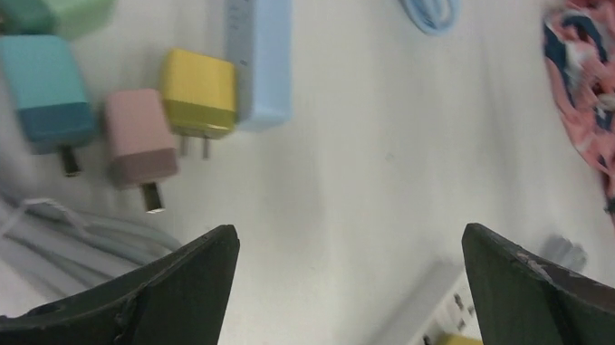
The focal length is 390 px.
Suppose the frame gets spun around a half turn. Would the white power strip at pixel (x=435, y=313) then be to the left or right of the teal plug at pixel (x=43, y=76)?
Left.
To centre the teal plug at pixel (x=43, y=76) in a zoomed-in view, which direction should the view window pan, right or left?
Left.
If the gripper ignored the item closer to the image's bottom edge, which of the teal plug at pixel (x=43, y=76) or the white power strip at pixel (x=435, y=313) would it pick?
The teal plug.
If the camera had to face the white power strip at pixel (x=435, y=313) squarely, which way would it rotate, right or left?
Right.
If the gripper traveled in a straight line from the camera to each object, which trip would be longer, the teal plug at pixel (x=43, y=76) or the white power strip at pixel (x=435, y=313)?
The white power strip.
